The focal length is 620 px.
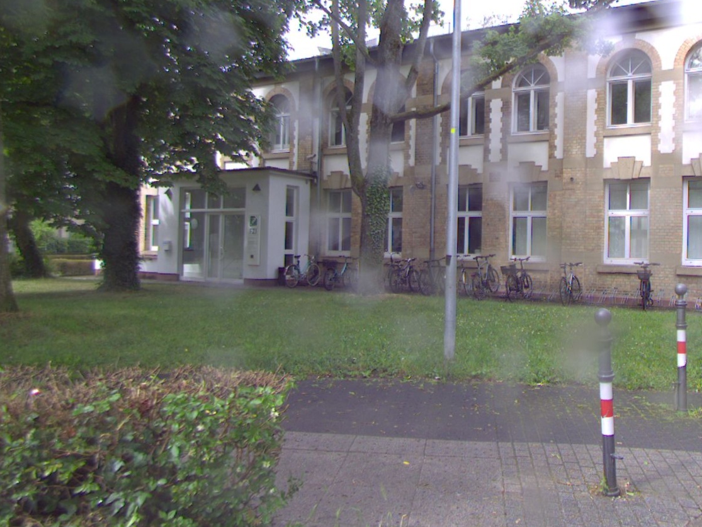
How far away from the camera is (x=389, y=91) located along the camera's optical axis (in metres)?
14.4

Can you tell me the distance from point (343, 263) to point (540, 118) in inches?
302

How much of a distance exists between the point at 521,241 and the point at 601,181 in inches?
124

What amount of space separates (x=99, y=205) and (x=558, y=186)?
12033mm

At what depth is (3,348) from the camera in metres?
7.50

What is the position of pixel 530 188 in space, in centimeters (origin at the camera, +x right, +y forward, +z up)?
(547, 1829, 220)

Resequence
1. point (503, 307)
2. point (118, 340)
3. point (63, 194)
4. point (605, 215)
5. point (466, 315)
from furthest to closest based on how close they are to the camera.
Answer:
1. point (605, 215)
2. point (63, 194)
3. point (503, 307)
4. point (466, 315)
5. point (118, 340)

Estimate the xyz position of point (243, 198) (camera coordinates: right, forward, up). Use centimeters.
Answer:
(-351, 2163, 209)

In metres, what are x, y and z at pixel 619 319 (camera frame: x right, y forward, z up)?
(4.30, 9.47, -0.89)

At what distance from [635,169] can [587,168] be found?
4.39 ft

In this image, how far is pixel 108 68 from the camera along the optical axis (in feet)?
46.1

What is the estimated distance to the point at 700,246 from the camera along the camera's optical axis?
15347 millimetres

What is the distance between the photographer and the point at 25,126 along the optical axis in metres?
13.5

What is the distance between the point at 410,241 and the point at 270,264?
4.77 m

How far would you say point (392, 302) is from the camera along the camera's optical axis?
37.9 feet

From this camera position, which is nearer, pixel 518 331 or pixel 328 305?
pixel 518 331

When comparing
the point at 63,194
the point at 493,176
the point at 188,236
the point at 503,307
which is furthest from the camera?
the point at 188,236

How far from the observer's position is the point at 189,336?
26.0 feet

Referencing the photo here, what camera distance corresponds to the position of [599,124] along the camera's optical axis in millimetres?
16263

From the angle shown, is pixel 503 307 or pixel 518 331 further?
pixel 503 307

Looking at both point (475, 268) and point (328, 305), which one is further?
point (475, 268)

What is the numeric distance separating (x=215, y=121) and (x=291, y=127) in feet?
26.9

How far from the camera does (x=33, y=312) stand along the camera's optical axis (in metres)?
9.39
